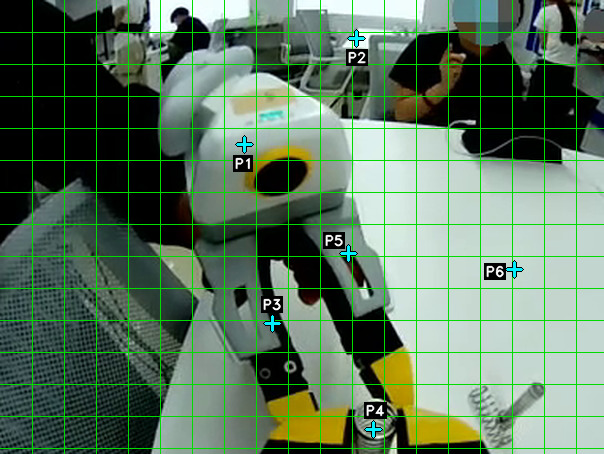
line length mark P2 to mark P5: 2.582 metres.
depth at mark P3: 0.150 metres.
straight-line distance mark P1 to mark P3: 0.081 metres.
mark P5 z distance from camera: 0.167 metres.
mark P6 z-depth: 0.313 metres.
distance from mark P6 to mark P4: 0.299 metres.
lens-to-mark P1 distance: 0.116 metres.
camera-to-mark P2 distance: 2.263 metres.
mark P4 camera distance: 0.103 metres.
